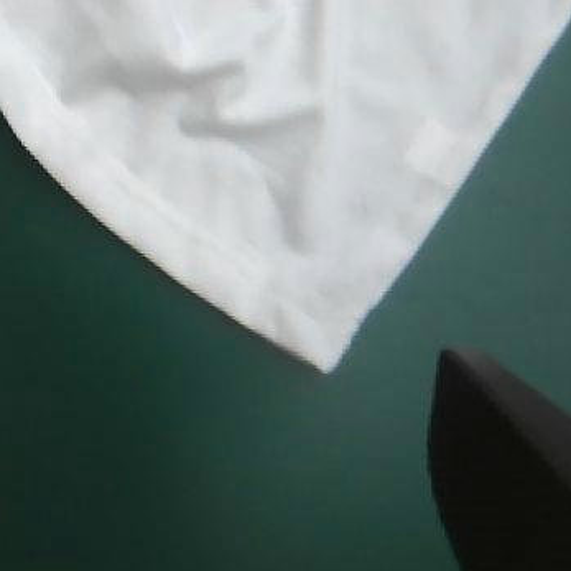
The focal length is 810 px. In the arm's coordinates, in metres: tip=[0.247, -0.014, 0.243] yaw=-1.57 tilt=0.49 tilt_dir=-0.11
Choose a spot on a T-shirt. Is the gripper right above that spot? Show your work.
T-shirt: at (292, 55)
Going straight down, the gripper lands at: (182, 340)
Error right in the picture ≈ 0.044 m
Error up in the picture ≈ 0.104 m
Picture right, in the arm's axes = (cos(yaw), sin(yaw)) = (cos(-1.57), sin(-1.57)) = (0.001, -1.000)
Picture up, in the arm's axes = (-sin(yaw), cos(yaw)) = (1.000, 0.001)
Move = error right × picture right + error up × picture up = 0.044 × (0.001, -1.000) + 0.104 × (1.000, 0.001) = (0.104, -0.044) m
New position = tip + move = (0.247, -0.014) + (0.104, -0.044) = (0.351, -0.058) m
Distance to move = √(0.104² + (-0.044)²) = 0.113 m
Lined up (within 0.02 m)? 0.113 ≥ 0.02, so no
